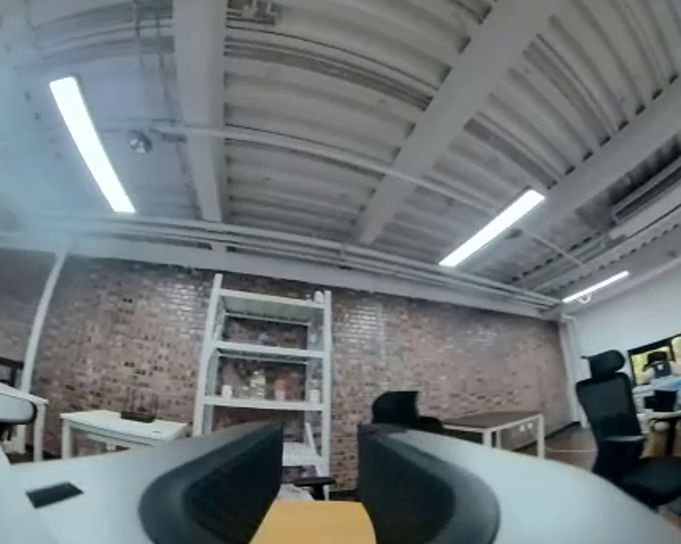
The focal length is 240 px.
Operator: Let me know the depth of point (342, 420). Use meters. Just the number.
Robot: 2.02
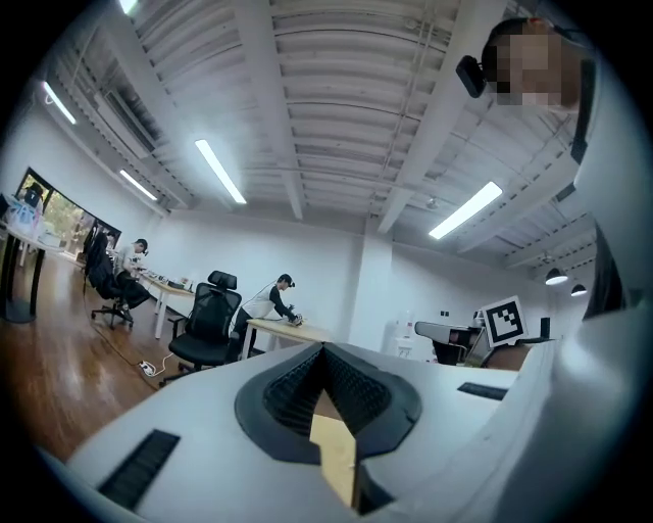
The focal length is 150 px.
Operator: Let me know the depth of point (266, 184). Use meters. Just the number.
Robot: 2.47
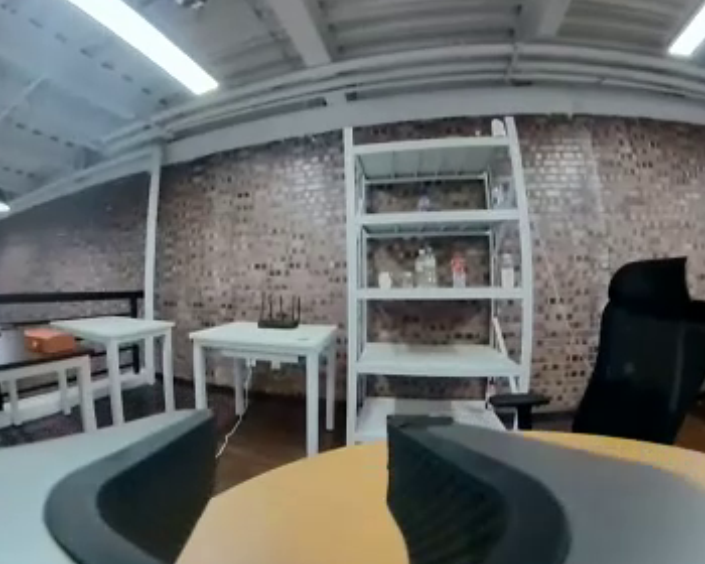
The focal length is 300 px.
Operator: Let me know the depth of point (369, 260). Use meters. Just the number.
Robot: 2.13
